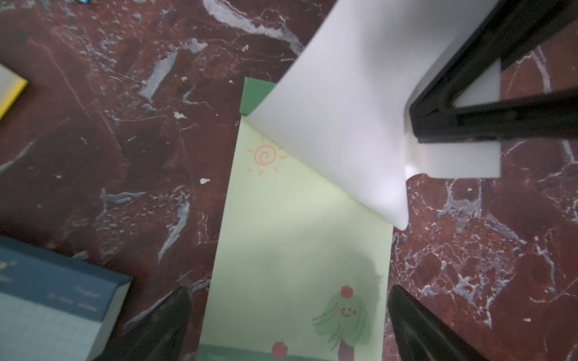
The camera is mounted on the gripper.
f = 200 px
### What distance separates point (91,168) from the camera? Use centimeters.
11.4 cm

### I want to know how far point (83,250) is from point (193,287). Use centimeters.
6.1 cm

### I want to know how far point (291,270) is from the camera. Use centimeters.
11.3 cm

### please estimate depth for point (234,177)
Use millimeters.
117 mm

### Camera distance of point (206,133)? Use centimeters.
12.2 cm

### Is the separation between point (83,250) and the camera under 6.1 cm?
no

